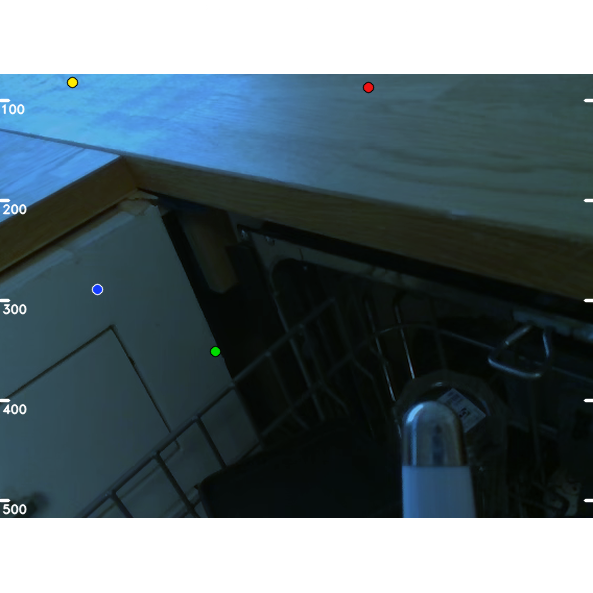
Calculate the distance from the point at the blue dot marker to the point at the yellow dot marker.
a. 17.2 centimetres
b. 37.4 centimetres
b
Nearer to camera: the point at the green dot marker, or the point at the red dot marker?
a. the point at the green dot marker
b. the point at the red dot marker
b
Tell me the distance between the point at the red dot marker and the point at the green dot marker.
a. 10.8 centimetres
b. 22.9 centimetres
b
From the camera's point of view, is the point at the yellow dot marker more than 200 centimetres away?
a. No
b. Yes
a
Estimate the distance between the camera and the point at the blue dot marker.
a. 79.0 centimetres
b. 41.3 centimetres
b
